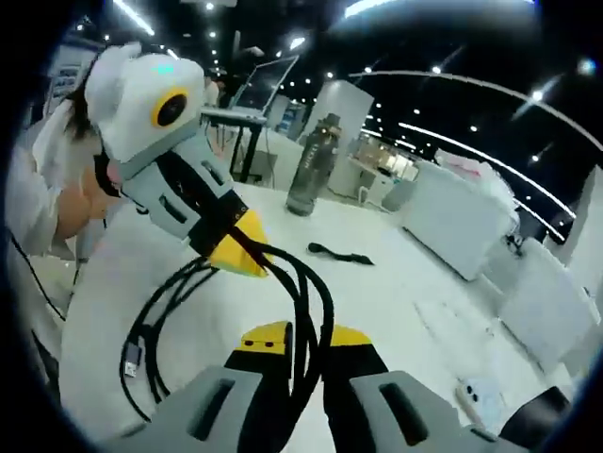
nearest pick (the spot at pixel (182, 95), the spot at pixel (278, 154)): the spot at pixel (182, 95)
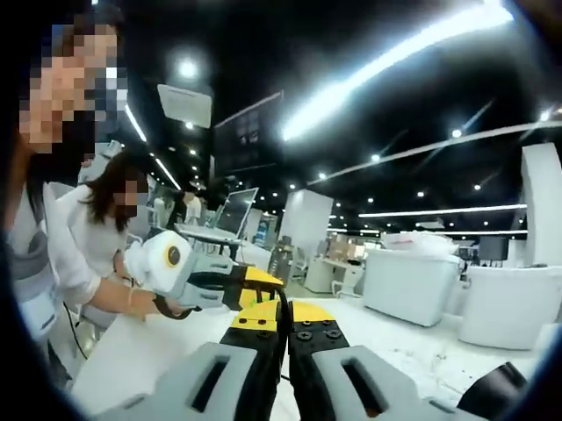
nearest pick (the spot at pixel (355, 111), the spot at pixel (406, 227)): the spot at pixel (355, 111)
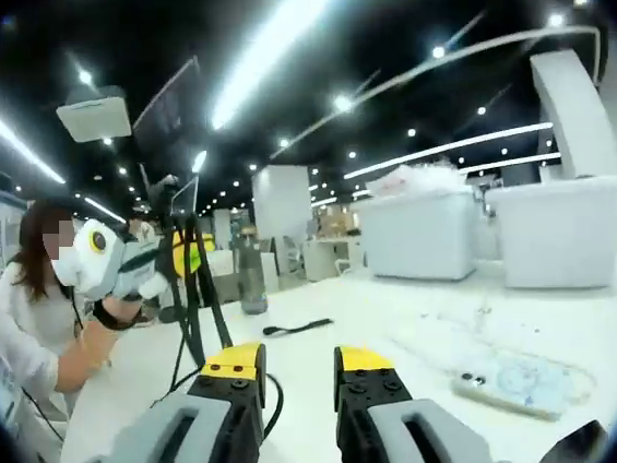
nearest pick (the spot at pixel (127, 152), the spot at pixel (147, 149)): the spot at pixel (147, 149)
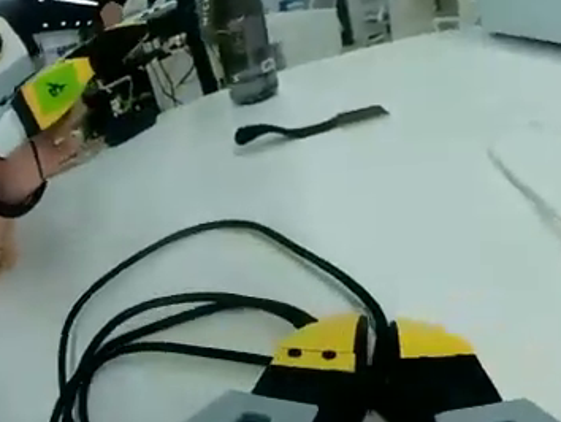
nearest pick (the spot at pixel (301, 176), the spot at pixel (312, 303)): the spot at pixel (312, 303)
